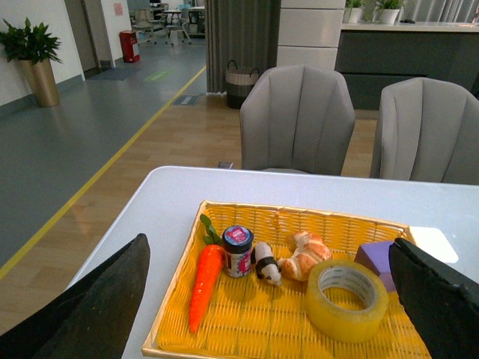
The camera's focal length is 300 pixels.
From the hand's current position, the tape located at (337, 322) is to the right.
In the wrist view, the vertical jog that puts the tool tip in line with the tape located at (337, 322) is 29 cm down.
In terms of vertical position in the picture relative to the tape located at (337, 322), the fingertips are further up.
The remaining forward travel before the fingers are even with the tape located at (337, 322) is 17 cm.
